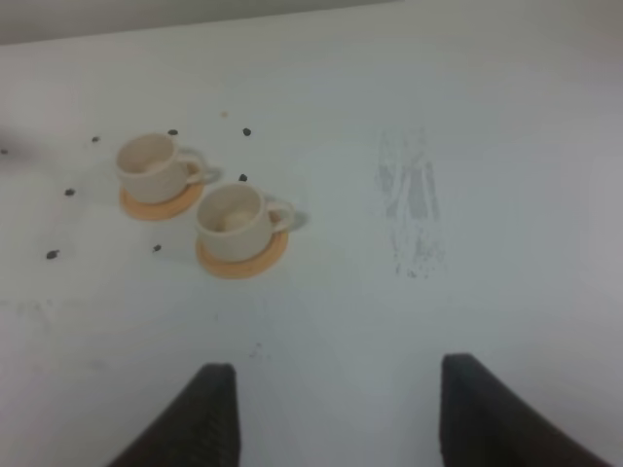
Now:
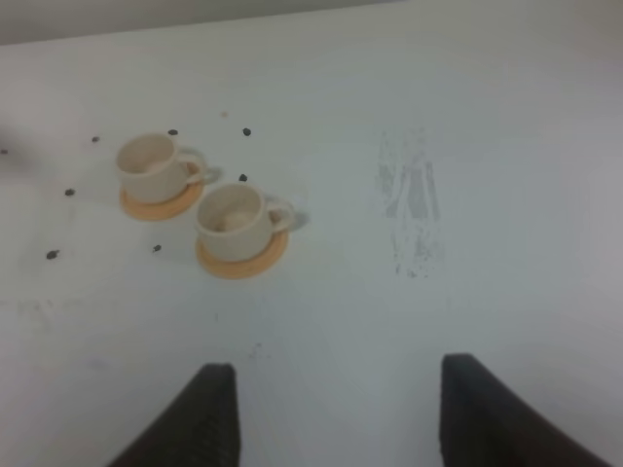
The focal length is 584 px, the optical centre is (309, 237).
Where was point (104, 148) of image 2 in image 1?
[104, 148]
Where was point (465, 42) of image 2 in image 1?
[465, 42]
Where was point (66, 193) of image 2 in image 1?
[66, 193]
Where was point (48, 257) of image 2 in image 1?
[47, 257]
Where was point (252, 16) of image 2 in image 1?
[252, 15]
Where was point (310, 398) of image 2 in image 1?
[310, 398]
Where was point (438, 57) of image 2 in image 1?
[438, 58]
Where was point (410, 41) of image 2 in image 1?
[410, 41]
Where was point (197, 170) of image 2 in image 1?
[197, 170]
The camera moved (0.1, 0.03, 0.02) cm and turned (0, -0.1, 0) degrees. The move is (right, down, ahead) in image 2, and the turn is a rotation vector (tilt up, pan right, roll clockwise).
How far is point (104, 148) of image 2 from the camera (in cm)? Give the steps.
Same point in image 1: (104, 148)
Lens distortion: small
Without the rotation = (104, 148) rotated by (0, 0.1, 0) degrees = (105, 148)
Disparity in x = 105 - 104 = 1 px, too small to triangulate
Depth ≈ 57.0 cm
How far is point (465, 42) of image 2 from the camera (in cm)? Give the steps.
Same point in image 1: (465, 42)
Lens distortion: small
Without the rotation = (465, 42) rotated by (0, 0.1, 0) degrees = (466, 42)
Disparity in x = 466 - 465 = 1 px, too small to triangulate
Depth ≈ 61.0 cm
